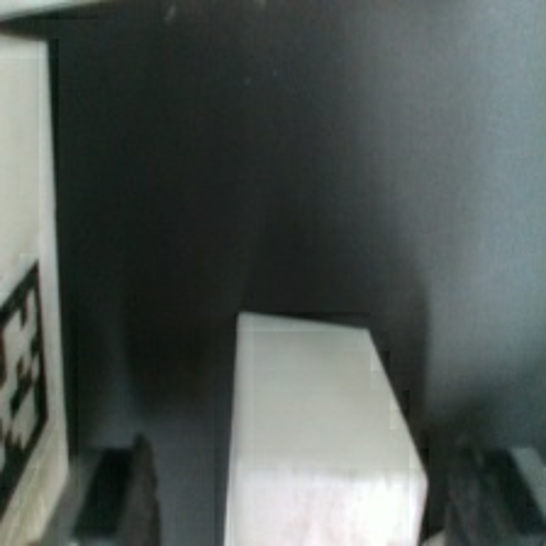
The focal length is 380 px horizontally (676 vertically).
the spot at 40,271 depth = 7.4 cm
lens-to-spot at 257,191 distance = 8.0 cm
Euclidean distance the spot at 152,84 to the spot at 81,396 = 4.3 cm
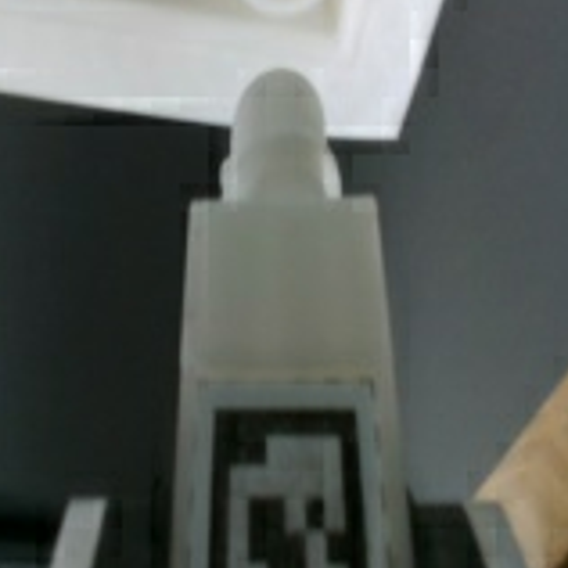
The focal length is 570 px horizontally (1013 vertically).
the spot at 411,307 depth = 30.3 cm
lens-to-spot at 177,131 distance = 22.7 cm
Euclidean distance the spot at 505,336 to the spot at 411,307 = 5.7 cm
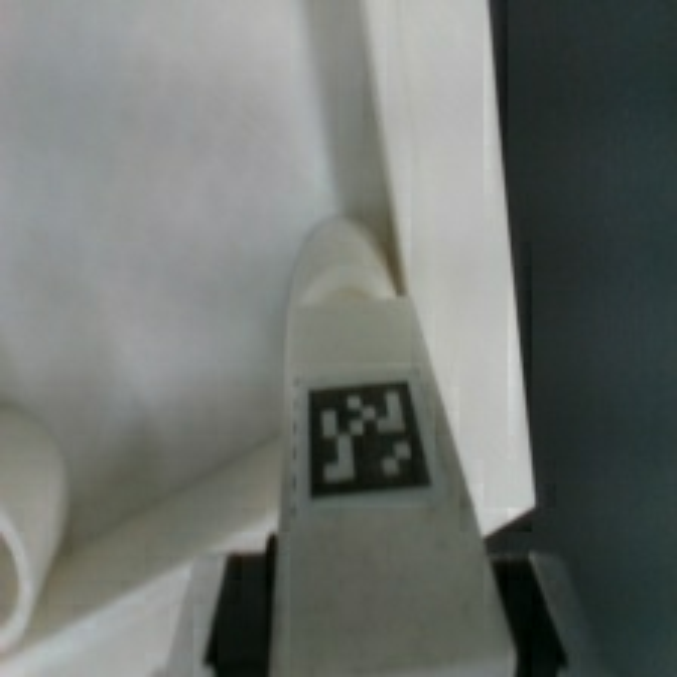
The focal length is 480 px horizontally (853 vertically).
the spot at 488,367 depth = 13.3 cm
lens-to-spot at 642,515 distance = 18.3 cm
Euclidean distance the spot at 636,267 to the spot at 642,515 = 5.9 cm
